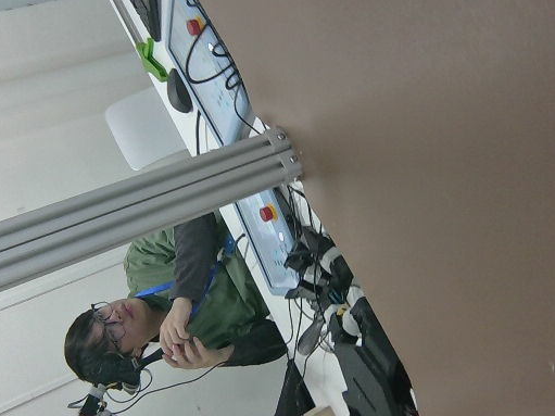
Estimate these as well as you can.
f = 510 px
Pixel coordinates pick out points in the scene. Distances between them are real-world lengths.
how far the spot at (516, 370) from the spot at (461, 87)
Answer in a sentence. The direct distance between the spot at (516, 370) and the spot at (461, 87) works out to 24.2 cm.
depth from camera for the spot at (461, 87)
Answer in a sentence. From the lens, the spot at (461, 87) is about 37.0 cm away.
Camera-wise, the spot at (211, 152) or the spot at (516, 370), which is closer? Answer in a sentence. From the camera's viewpoint, the closer of the spot at (211, 152) and the spot at (516, 370) is the spot at (516, 370).
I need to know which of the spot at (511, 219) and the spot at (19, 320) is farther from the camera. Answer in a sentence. From the camera's viewpoint, the farther of the spot at (511, 219) and the spot at (19, 320) is the spot at (19, 320).
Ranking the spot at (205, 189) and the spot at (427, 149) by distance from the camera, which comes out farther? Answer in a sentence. Of the spot at (205, 189) and the spot at (427, 149), the one farther from the camera is the spot at (205, 189).
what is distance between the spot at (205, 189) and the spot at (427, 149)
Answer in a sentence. The spot at (427, 149) lies at a distance from the spot at (205, 189) of about 26.2 cm.
